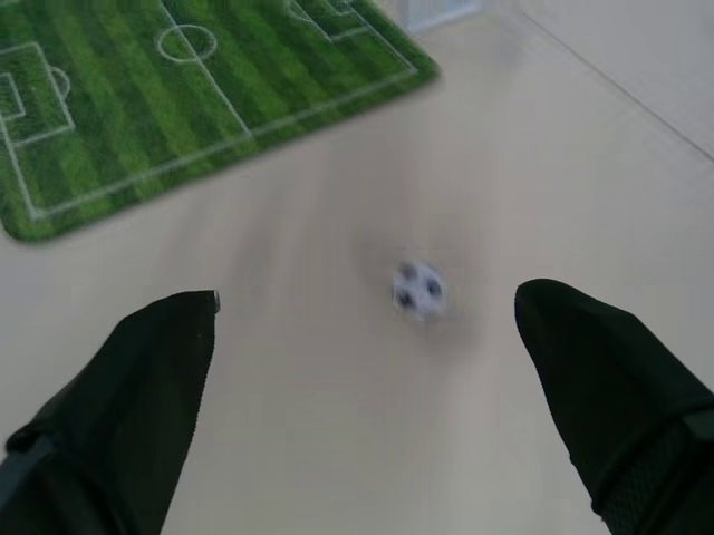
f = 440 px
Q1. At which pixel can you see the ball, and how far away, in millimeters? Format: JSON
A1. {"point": [418, 290], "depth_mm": 189}

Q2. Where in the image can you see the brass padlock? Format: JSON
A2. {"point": null}

